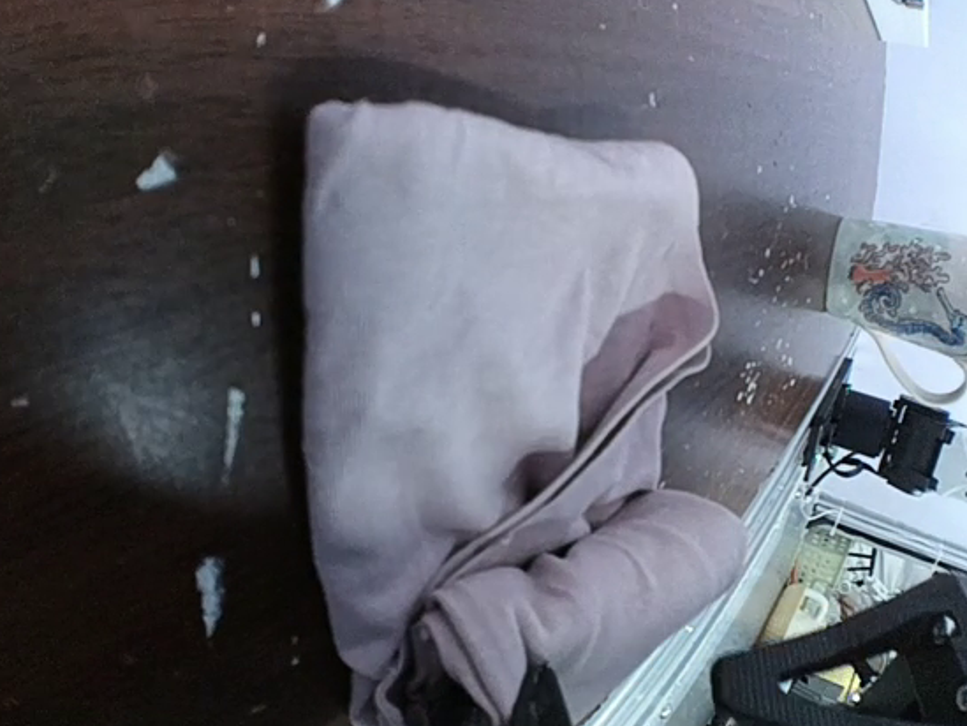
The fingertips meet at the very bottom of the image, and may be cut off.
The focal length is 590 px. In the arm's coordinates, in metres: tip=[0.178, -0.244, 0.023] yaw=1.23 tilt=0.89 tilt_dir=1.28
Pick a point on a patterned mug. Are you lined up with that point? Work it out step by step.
Patterned mug: pixel (941, 291)
Where the gripper would land if lowered straight down: (423, 640)
Error right in the picture ≈ 0.371 m
Error up in the picture ≈ 0.021 m
Picture right, in the arm's axes = (cos(yaw), sin(yaw)) = (cos(1.23), sin(1.23)) = (0.334, 0.942)
Picture up, in the arm's axes = (-sin(yaw), cos(yaw)) = (-0.942, 0.334)
Move = error right × picture right + error up × picture up = 0.371 × (0.334, 0.942) + 0.021 × (-0.942, 0.334) = (0.104, 0.356) m
New position = tip + move = (0.178, -0.244) + (0.104, 0.356) = (0.282, 0.112) m
Length of the move = √(0.104² + 0.356²) = 0.371 m
Lined up (within 0.02 m)? 0.371 ≥ 0.02, so no
